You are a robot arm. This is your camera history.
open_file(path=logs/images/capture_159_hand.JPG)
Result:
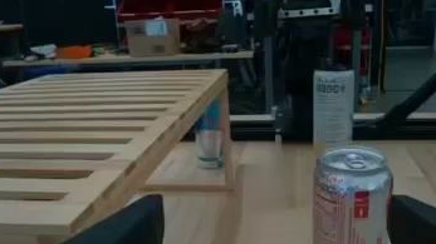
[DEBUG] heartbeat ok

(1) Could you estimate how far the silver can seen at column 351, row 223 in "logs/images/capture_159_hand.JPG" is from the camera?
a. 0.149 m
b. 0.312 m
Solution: b
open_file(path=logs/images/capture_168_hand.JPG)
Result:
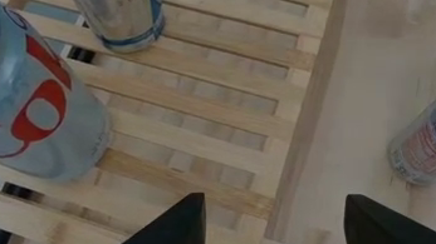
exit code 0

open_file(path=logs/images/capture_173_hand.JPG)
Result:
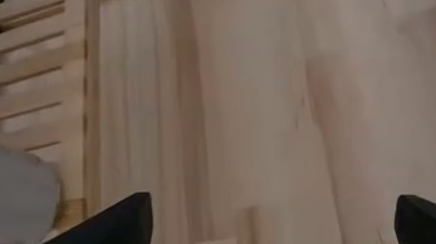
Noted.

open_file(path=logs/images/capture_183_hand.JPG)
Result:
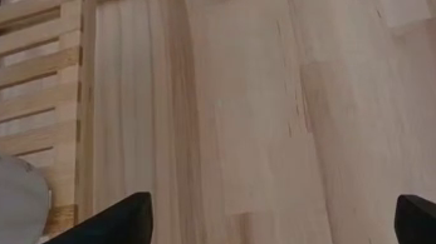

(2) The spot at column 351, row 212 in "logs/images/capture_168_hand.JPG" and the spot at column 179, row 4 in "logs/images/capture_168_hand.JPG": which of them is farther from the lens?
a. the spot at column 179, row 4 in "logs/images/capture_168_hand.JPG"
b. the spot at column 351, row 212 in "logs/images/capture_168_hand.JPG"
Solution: a
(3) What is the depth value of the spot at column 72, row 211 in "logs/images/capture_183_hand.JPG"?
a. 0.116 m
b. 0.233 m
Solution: b
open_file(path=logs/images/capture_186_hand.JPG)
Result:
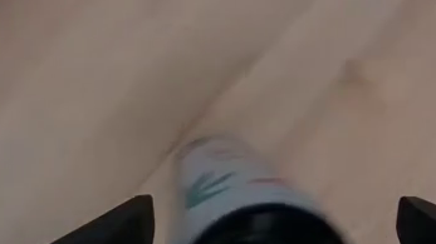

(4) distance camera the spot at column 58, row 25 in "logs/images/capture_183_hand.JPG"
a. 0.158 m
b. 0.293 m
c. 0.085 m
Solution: b
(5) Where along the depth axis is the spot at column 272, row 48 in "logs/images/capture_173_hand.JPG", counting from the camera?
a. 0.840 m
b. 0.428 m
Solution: b
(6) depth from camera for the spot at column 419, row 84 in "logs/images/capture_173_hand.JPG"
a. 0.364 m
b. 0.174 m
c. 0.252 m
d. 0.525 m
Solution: a
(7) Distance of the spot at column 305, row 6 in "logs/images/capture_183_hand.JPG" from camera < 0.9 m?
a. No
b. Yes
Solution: b
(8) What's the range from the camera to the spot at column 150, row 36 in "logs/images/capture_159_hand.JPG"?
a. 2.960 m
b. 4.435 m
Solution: a
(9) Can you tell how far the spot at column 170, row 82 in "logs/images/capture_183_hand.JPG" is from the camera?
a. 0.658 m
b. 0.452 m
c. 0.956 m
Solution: b
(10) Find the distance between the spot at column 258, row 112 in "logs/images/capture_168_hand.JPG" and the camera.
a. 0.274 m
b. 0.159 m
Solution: a
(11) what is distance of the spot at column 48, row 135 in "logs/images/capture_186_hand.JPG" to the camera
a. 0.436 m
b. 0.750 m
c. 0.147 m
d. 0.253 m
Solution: d
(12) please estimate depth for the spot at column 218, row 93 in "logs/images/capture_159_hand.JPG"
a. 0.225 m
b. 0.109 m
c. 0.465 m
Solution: c
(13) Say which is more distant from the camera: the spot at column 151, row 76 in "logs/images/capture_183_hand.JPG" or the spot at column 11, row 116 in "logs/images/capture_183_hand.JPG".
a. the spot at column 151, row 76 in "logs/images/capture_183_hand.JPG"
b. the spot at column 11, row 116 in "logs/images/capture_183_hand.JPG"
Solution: a
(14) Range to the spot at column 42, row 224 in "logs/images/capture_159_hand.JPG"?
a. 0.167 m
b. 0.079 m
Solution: a
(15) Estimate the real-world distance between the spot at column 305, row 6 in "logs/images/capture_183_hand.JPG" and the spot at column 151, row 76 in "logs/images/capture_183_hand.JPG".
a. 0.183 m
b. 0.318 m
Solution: a
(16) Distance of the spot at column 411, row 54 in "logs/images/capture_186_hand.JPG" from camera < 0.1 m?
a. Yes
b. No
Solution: b
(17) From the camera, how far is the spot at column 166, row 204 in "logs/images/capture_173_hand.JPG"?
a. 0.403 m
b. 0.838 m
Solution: a
